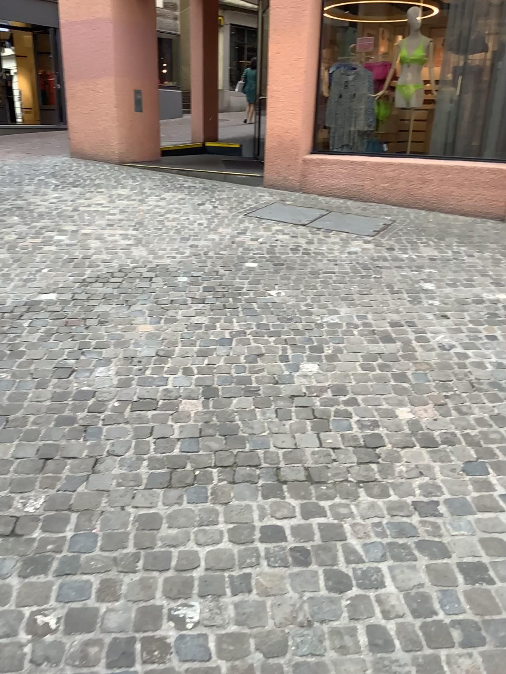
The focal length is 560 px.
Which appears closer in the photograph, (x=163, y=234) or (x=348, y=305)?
(x=348, y=305)

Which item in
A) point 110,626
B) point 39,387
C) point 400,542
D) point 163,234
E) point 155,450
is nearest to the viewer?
point 110,626

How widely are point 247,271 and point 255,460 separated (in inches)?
83.9

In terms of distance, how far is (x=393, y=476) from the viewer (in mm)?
2201

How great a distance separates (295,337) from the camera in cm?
325

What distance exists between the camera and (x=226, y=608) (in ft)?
5.48

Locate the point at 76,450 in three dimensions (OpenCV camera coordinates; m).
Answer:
(-0.73, 0.50, 2.34)

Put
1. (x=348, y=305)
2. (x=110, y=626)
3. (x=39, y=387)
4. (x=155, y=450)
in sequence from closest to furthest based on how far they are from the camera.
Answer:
(x=110, y=626)
(x=155, y=450)
(x=39, y=387)
(x=348, y=305)

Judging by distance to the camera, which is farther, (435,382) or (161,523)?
(435,382)

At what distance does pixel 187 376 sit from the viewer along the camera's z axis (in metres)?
2.87

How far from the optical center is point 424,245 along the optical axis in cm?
492

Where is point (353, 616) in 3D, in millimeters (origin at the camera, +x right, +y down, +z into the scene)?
(297, 842, 1646)

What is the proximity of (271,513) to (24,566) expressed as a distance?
0.84 metres

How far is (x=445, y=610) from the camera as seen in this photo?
166 centimetres

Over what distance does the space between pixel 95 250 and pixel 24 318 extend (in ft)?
4.27

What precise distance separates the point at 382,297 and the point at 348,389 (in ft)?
3.94

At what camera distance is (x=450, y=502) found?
6.78 ft

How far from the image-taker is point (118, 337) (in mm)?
3240

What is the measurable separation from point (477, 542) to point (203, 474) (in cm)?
102

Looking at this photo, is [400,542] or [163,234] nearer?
[400,542]

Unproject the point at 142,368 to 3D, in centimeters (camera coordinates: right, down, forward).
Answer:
(-57, 20, 293)

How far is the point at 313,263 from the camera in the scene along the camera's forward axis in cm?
438

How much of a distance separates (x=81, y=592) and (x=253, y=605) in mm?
525
